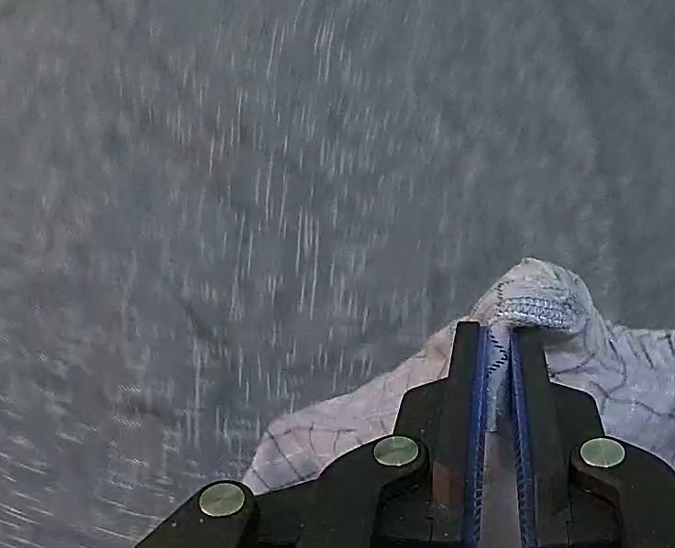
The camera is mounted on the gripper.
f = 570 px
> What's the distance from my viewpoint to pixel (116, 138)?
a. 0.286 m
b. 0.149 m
a.
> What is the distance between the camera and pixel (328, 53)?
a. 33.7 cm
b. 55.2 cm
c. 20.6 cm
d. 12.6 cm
a.
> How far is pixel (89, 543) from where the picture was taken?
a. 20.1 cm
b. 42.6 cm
a.
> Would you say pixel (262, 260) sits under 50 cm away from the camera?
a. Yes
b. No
a.
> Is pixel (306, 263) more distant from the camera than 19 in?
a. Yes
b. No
b.
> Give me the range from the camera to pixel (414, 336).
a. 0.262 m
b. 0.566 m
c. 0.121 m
a.
